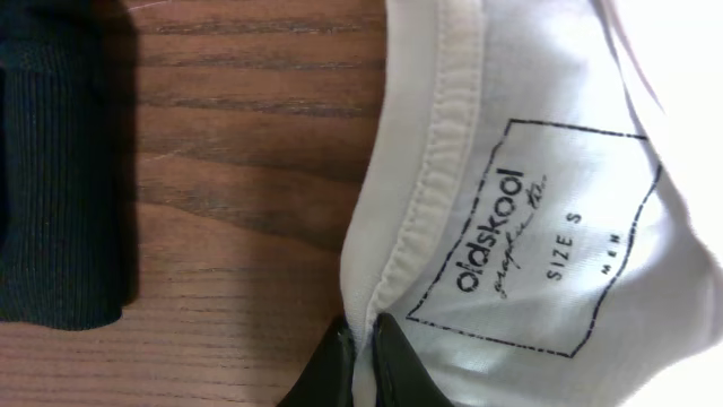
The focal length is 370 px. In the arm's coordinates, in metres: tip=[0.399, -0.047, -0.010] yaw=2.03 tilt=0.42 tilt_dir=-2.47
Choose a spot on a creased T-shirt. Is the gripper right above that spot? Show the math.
Creased T-shirt: pixel (531, 250)
Where the gripper would land: (359, 333)
Offset right in the image ≈ 0.042 m
Offset up in the image ≈ 0.023 m
Image right, in the arm's axes = (cos(yaw), sin(yaw)) = (cos(2.03), sin(2.03)) = (-0.443, 0.896)
Image up, in the arm's axes = (-sin(yaw), cos(yaw)) = (-0.896, -0.443)
Move = offset right × image right + offset up × image up = 0.042 × (-0.443, 0.896) + 0.023 × (-0.896, -0.443) = (-0.039, 0.027) m
Target = tip + move = (0.399, -0.047) + (-0.039, 0.027) = (0.360, -0.020) m
Length of the move = √((-0.039)² + 0.027²) = 0.047 m
Lined up (within 0.02 m)? 0.047 ≥ 0.02, so no
